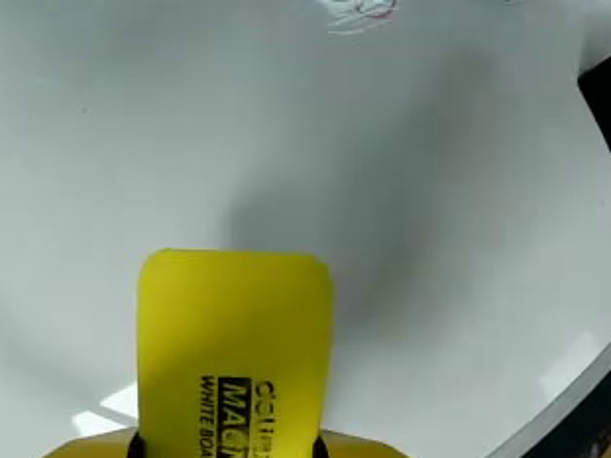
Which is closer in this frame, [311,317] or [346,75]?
[311,317]

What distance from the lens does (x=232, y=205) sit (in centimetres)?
19.0

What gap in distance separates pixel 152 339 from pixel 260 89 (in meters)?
0.148

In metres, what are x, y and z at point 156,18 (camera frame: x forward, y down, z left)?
(0.200, -0.120, 0.078)

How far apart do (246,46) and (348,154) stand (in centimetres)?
7.9

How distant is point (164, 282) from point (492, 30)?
0.256 meters

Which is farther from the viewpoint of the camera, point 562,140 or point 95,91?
point 562,140

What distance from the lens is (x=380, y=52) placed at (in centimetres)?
21.5

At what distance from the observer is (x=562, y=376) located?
20.6cm

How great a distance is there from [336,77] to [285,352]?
15.9 cm

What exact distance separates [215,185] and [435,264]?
0.114m

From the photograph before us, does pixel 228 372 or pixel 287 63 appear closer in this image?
pixel 228 372

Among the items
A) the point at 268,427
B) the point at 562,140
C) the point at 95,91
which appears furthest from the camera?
the point at 562,140

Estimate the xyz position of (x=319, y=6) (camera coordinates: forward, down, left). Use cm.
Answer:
(21.4, -12.7, -1.3)

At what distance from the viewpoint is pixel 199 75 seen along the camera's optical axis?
7.78 inches

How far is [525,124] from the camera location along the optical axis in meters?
0.223

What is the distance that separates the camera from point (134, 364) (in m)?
0.173

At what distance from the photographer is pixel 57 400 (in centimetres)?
16.4

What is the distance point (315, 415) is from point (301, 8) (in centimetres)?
20.7

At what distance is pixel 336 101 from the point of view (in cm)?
20.6

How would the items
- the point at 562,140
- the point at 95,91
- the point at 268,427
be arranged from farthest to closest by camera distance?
the point at 562,140 → the point at 95,91 → the point at 268,427

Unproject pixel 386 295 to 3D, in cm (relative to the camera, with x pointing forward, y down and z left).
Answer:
(19.5, 3.1, -3.9)

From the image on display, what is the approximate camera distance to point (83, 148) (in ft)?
0.602
